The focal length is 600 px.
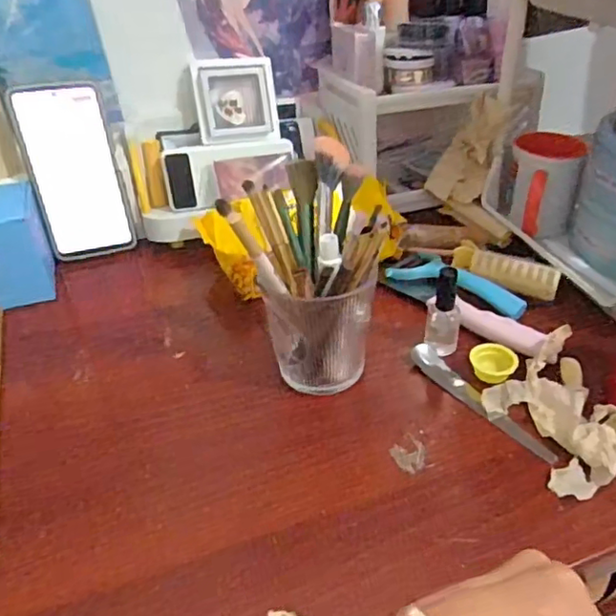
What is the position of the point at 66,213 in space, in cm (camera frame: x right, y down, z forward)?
(-23.6, -9.3, 63.2)

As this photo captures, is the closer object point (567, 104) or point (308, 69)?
point (308, 69)

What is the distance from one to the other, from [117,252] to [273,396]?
0.913 ft

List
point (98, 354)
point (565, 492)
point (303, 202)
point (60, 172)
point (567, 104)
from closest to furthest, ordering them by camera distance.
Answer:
point (565, 492) < point (303, 202) < point (98, 354) < point (60, 172) < point (567, 104)

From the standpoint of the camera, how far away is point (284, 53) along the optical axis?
2.332 ft

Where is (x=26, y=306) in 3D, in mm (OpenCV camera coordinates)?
(-258, -1, 595)

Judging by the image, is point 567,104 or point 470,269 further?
point 567,104

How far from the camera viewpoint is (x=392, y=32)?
25.98 inches

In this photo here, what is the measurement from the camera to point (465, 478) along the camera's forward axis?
0.40 meters

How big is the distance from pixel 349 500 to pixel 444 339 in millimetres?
166

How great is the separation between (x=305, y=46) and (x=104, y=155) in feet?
0.86

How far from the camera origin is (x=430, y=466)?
16.05 inches

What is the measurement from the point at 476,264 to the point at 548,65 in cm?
48.5

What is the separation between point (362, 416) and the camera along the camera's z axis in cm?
45.3

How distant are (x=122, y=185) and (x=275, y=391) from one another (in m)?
0.29

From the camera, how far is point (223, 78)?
26.92 inches

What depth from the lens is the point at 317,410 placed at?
466 mm

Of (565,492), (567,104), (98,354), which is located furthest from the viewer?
(567,104)

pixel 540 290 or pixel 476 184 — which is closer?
pixel 540 290

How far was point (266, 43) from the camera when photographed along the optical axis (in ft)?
2.31

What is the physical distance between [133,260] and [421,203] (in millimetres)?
324

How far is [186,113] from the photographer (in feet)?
2.30

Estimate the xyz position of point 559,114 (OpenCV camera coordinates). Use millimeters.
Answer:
(397, -306, 908)
